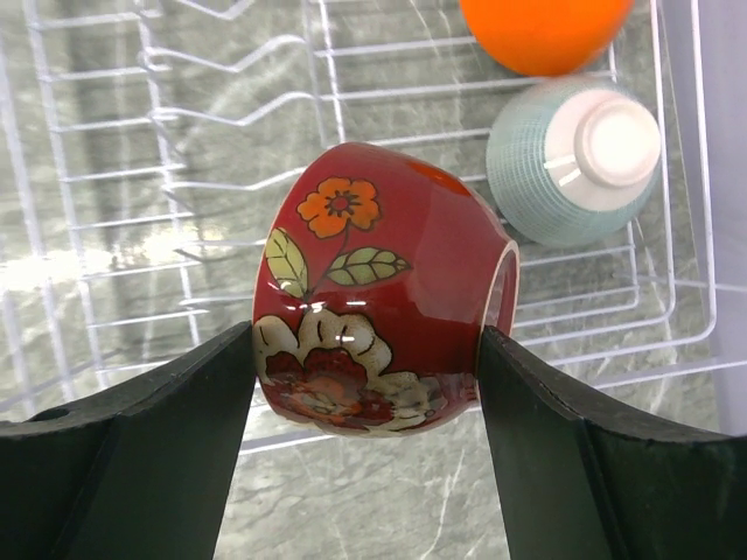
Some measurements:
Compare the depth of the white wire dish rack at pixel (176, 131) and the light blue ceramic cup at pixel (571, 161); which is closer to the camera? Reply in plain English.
The light blue ceramic cup, it seems.
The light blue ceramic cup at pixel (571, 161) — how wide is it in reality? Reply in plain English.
I'd say 9.7 cm.
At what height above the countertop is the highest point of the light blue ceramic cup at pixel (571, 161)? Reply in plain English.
Its top is 8.1 cm up.
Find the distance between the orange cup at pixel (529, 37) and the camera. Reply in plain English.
Around 27.3 cm.
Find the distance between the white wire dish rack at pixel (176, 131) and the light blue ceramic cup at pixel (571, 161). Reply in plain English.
Somewhere around 24.8 cm.
